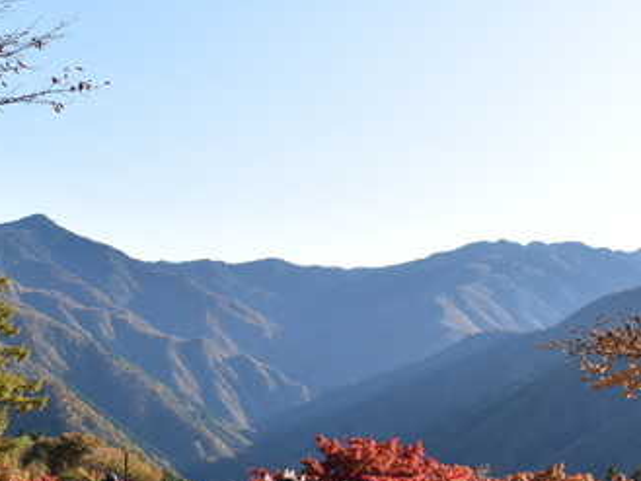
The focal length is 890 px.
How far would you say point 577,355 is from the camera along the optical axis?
52.4ft

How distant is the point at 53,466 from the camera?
64095mm

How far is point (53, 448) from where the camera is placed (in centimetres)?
6693

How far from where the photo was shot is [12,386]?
4173 cm

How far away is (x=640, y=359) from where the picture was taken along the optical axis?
14.4 m
